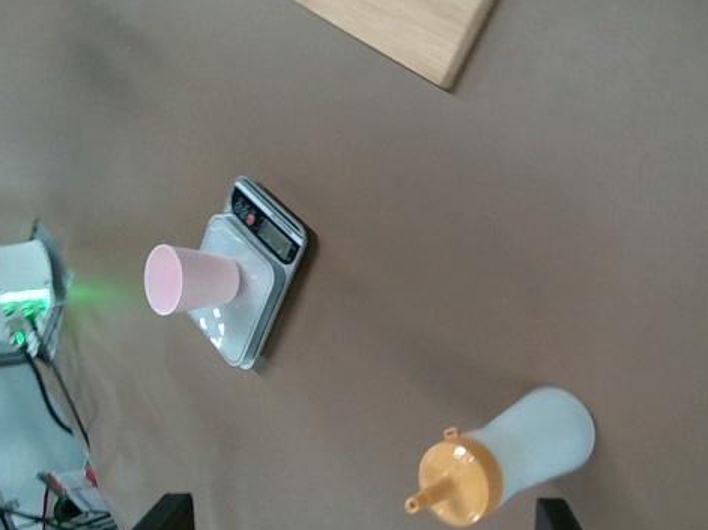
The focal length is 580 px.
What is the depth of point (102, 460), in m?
1.012
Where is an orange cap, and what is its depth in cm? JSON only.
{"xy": [459, 475], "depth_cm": 36.2}
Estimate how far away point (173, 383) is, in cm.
85.7
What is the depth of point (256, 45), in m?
0.704
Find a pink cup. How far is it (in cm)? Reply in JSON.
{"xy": [185, 280], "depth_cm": 61.3}
